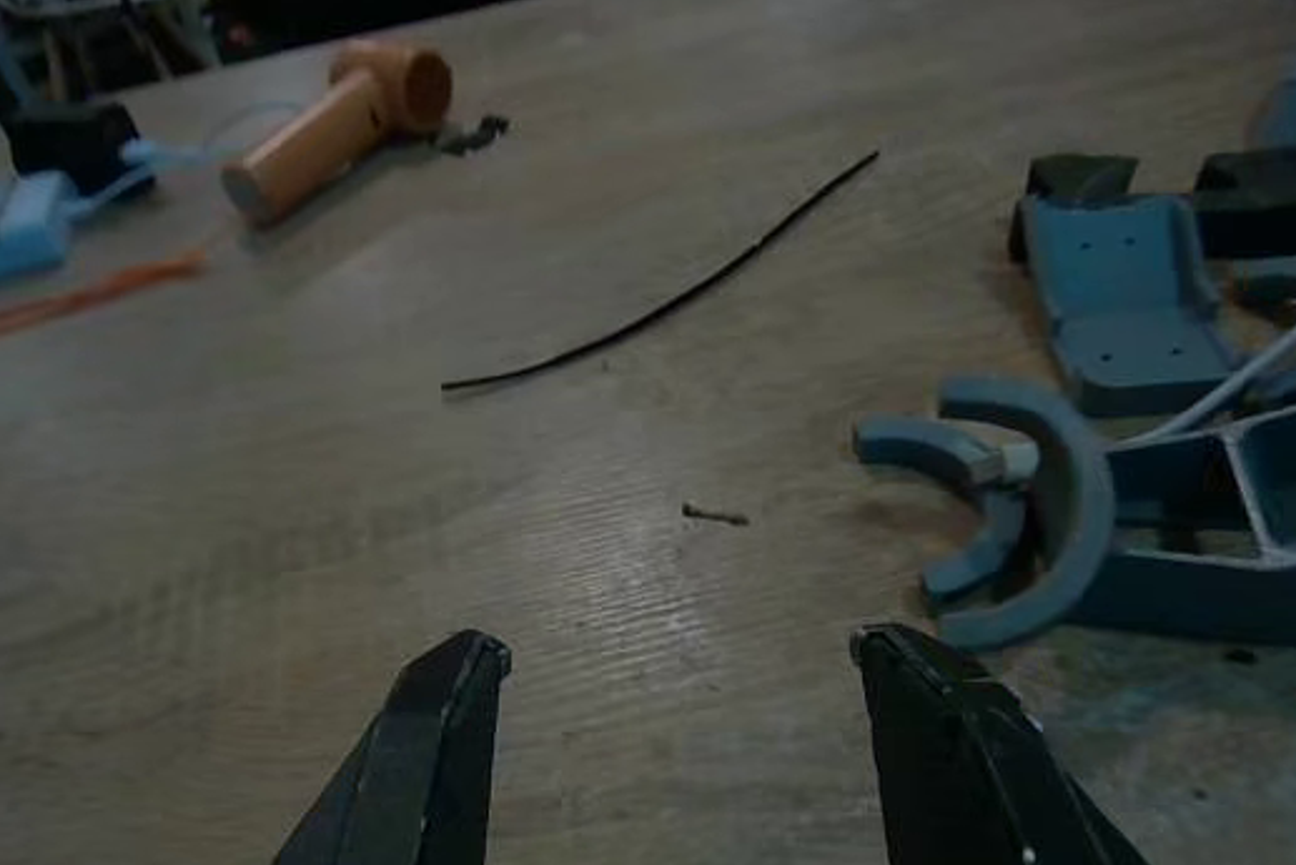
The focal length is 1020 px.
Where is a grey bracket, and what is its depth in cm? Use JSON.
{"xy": [1129, 294], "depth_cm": 28.4}
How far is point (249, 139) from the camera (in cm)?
48.6
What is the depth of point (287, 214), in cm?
42.1
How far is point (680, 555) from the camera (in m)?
0.25
